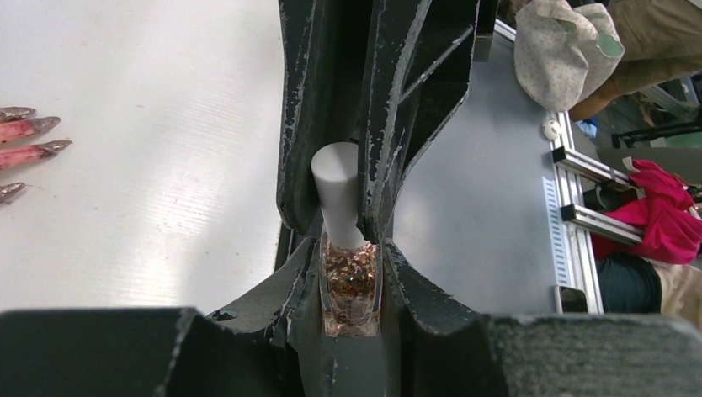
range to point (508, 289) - 551 mm.
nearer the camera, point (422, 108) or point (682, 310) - Point (422, 108).
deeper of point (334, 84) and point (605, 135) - Point (605, 135).
